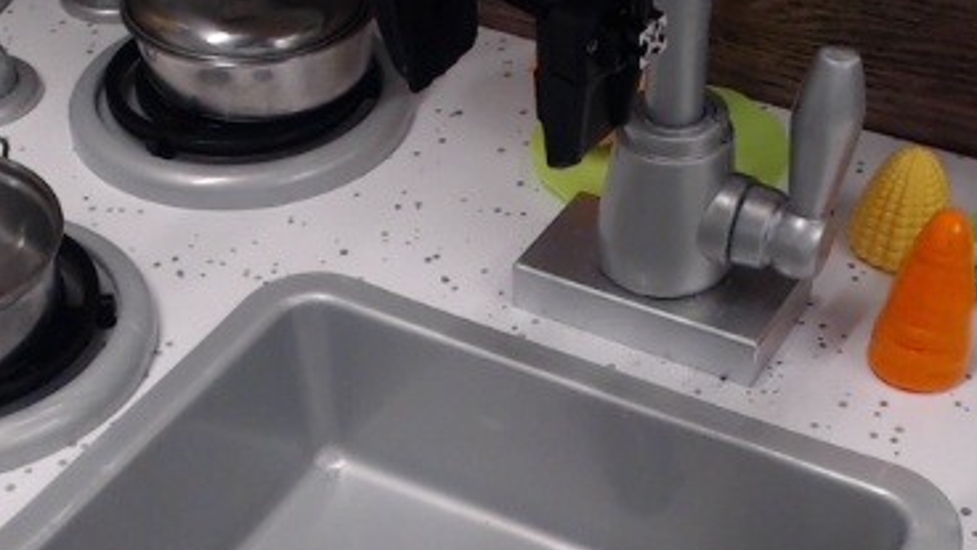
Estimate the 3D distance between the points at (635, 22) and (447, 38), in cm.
8.4
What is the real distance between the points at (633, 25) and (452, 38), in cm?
8.4
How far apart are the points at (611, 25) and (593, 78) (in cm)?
1.5
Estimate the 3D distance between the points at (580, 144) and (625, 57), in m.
0.031
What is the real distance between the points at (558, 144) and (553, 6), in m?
0.039
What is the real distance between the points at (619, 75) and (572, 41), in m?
0.037
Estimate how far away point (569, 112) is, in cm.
40.5
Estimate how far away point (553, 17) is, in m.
0.386
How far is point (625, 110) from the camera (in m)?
0.426
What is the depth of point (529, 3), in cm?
40.3
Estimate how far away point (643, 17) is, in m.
0.384
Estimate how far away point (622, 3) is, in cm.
38.2
